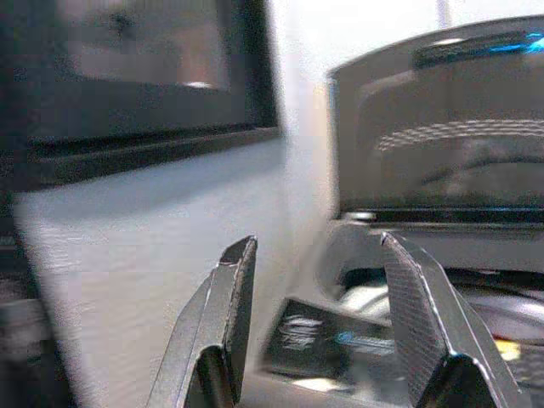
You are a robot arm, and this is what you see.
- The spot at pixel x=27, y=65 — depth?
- Estimated at 293mm.
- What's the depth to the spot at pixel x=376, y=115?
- Around 553mm.
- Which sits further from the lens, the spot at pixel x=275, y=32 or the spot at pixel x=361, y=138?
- The more distant is the spot at pixel x=275, y=32.
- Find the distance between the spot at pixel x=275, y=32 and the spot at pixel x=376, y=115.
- Somewhere around 299mm.
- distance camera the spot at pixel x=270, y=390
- Roughly 271mm.
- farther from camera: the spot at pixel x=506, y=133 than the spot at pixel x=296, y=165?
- no
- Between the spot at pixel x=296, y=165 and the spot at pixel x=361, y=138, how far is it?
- Around 216mm.
